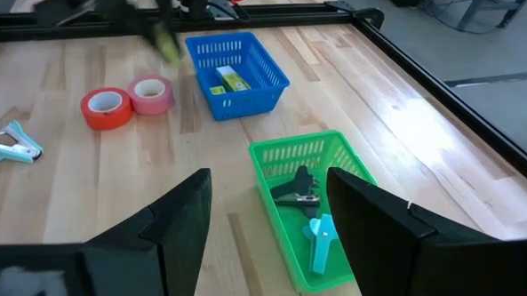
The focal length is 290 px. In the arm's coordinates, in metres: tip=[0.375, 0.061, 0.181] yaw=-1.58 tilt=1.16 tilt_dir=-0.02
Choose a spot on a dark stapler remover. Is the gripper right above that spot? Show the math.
Dark stapler remover: pixel (299, 189)
Spot straight below the gripper: below the picture
Error right in the picture ≈ 0.045 m
Error up in the picture ≈ 0.109 m
Picture right, in the arm's axes = (cos(yaw), sin(yaw)) = (cos(-1.58), sin(-1.58)) = (-0.009, -1.000)
Picture up, in the arm's axes = (-sin(yaw), cos(yaw)) = (1.000, -0.009)
Move = error right × picture right + error up × picture up = 0.045 × (-0.009, -1.000) + 0.109 × (1.000, -0.009) = (0.109, -0.046) m
Target = tip + move = (0.375, 0.061) + (0.109, -0.046) = (0.484, 0.015) m
Distance to move = √(0.109² + (-0.046)²) = 0.118 m
Lined up (within 0.02 m)? 0.118 ≥ 0.02, so no
